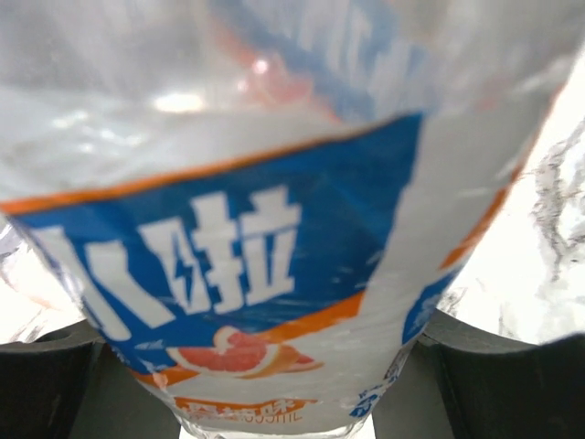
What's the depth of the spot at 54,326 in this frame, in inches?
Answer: 15.4 inches.
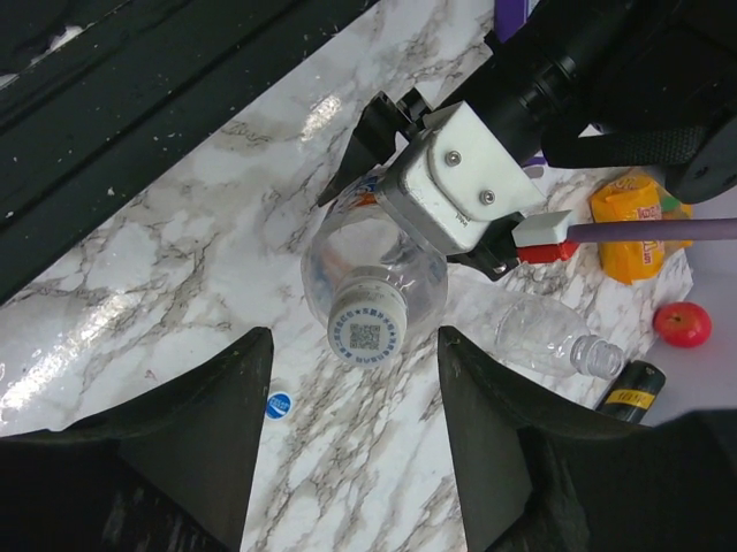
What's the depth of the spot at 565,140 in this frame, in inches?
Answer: 7.8 inches.
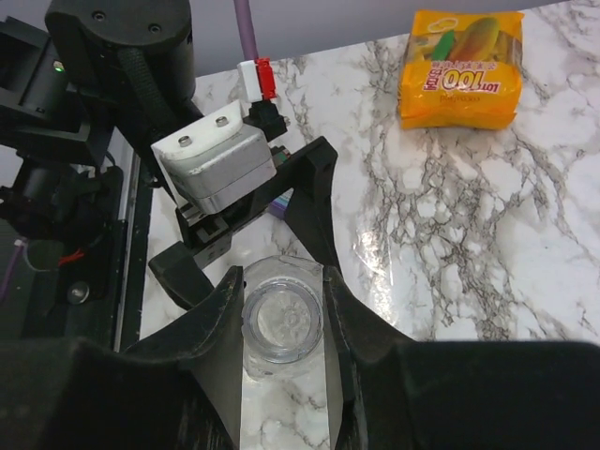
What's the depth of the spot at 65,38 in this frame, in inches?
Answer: 7.3 inches.
